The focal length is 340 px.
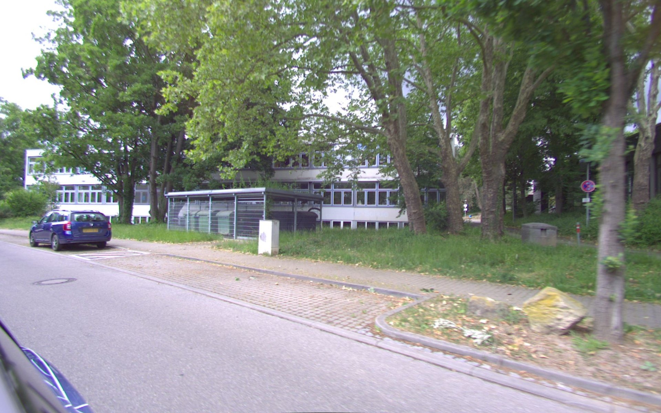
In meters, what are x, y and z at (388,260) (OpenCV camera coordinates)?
(1.70, 1.44, 9.29)

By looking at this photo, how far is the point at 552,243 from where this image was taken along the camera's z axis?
34.7 ft

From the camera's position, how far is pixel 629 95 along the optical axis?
10.8 feet

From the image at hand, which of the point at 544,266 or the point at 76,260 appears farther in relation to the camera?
the point at 76,260

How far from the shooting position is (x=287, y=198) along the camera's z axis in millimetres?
16989

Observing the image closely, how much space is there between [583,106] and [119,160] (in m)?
33.2

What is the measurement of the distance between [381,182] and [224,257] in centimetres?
2095

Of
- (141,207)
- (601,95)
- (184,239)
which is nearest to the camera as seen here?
(601,95)

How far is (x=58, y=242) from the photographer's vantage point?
12.6 m

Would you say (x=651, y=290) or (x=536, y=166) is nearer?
(x=651, y=290)

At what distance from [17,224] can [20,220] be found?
1.01 meters

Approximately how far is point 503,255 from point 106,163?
3566 cm

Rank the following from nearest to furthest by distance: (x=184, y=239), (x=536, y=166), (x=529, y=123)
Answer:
1. (x=184, y=239)
2. (x=529, y=123)
3. (x=536, y=166)

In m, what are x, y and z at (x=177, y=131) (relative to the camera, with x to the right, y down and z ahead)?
(-9.97, -4.84, 23.13)

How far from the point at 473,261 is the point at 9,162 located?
71331mm

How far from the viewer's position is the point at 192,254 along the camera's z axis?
11.9 metres

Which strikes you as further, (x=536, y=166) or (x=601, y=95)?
(x=536, y=166)

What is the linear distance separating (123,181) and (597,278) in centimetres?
3358

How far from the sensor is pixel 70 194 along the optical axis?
4556 cm

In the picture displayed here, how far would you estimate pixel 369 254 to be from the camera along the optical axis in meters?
10.2

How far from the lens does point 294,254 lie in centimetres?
1076

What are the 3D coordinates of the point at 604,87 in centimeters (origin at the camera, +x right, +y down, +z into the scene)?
(279, -114, 343)

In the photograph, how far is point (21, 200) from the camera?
114 feet
